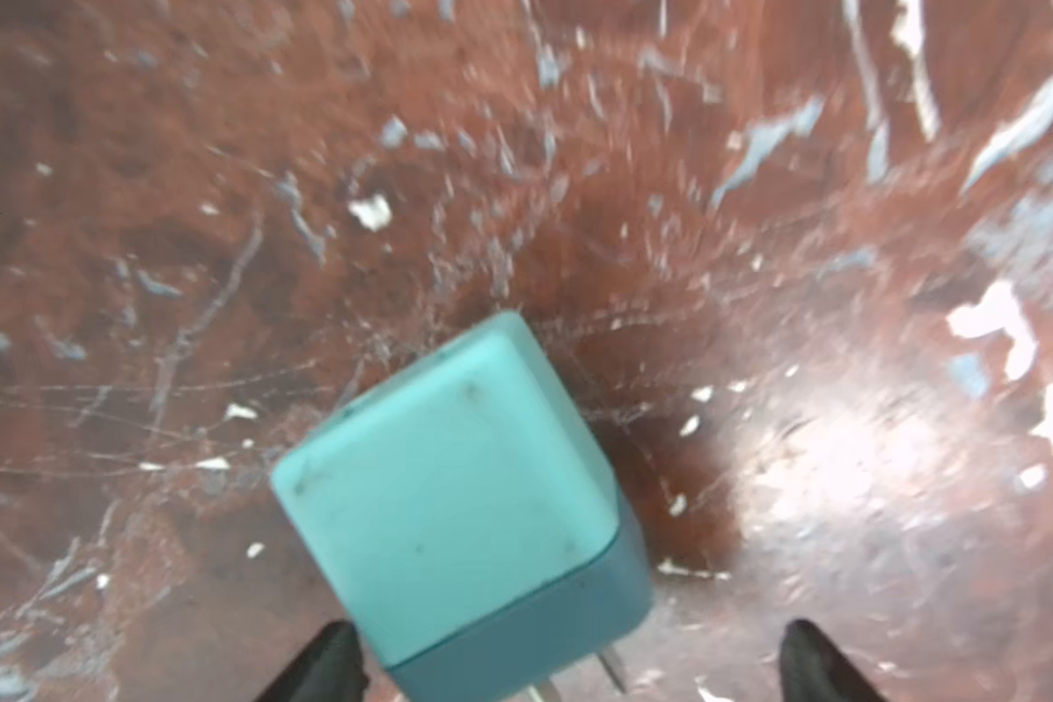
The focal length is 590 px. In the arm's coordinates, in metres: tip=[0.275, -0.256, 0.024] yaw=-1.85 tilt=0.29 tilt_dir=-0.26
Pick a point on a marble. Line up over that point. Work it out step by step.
Marble: pixel (872, 305)
Spot straight below the gripper: (567, 661)
Offset right in the image ≈ 0.053 m
Offset up in the image ≈ 0.051 m
Image right, in the arm's axes = (cos(yaw), sin(yaw)) = (cos(-1.85), sin(-1.85)) = (-0.276, -0.961)
Image up, in the arm's axes = (-sin(yaw), cos(yaw)) = (0.961, -0.276)
Move = offset right × image right + offset up × image up = 0.053 × (-0.276, -0.961) + 0.051 × (0.961, -0.276) = (0.034, -0.065) m
Goal = tip + move = (0.275, -0.256) + (0.034, -0.065) = (0.309, -0.321) m
Distance to move = √(0.034² + (-0.065)²) = 0.073 m
Lined up already (within 0.02 m)? 0.073 ≥ 0.02, so no
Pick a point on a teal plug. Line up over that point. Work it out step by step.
Teal plug: pixel (463, 516)
Spot straight below the gripper: (567, 661)
Offset right in the image ≈ -0.014 m
Offset up in the image ≈ 0.028 m
Image right, in the arm's axes = (cos(yaw), sin(yaw)) = (cos(-1.85), sin(-1.85)) = (-0.276, -0.961)
Image up, in the arm's axes = (-sin(yaw), cos(yaw)) = (0.961, -0.276)
Move = offset right × image right + offset up × image up = -0.014 × (-0.276, -0.961) + 0.028 × (0.961, -0.276) = (0.031, 0.006) m
Goal = tip + move = (0.275, -0.256) + (0.031, 0.006) = (0.306, -0.250) m
Distance to move = √(0.031² + 0.006²) = 0.032 m
Lined up already (within 0.02 m)? 0.032 ≥ 0.02, so no
